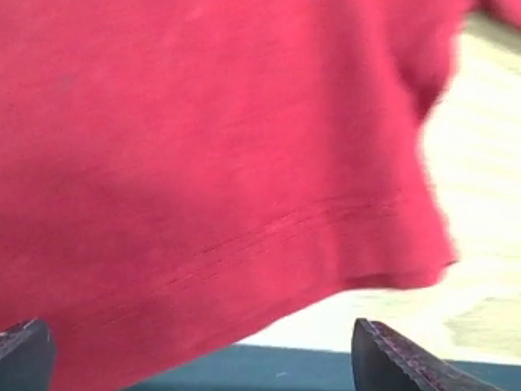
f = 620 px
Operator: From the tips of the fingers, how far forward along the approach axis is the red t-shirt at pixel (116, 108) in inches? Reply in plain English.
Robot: Only counting the approach direction, the red t-shirt is forward of the fingertip plane by 2.0 in.
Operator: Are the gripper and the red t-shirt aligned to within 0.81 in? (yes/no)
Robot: No
